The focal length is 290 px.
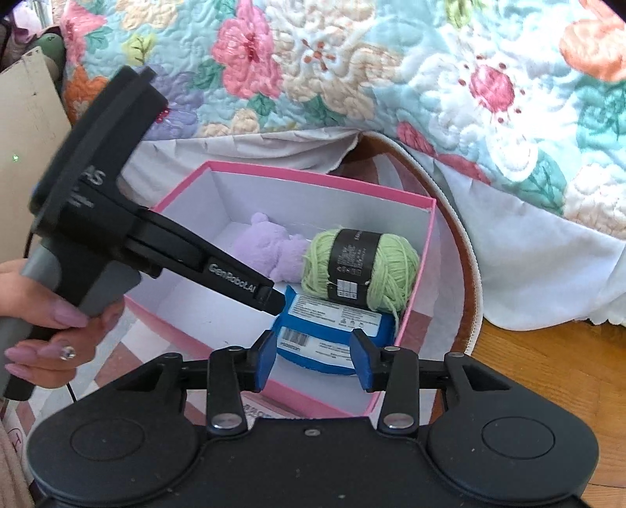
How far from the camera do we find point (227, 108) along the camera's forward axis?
370 mm

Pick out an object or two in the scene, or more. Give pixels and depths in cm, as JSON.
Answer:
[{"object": "round rug", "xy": [457, 281], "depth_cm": 27.9}]

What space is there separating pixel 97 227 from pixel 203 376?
0.077m

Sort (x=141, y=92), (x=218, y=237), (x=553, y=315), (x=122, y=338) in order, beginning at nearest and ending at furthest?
(x=141, y=92), (x=553, y=315), (x=122, y=338), (x=218, y=237)

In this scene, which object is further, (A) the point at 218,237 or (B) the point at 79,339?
(A) the point at 218,237

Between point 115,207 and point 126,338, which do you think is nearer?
point 115,207

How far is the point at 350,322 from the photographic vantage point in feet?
0.921

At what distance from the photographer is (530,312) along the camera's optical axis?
25.1 cm

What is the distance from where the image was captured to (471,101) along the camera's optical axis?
0.581ft

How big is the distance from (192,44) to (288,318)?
0.406 m

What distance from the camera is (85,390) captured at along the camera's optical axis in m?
0.270

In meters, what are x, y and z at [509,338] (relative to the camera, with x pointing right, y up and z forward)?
(0.227, -0.079, 0.272)

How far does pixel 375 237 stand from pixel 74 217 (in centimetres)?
24.3

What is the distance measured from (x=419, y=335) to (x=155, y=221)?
0.881ft

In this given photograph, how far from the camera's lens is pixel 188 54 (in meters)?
0.310

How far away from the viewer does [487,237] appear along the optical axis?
245 millimetres

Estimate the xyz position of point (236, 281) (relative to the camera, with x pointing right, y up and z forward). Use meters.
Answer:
(-0.037, -0.006, 0.140)

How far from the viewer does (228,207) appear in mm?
401
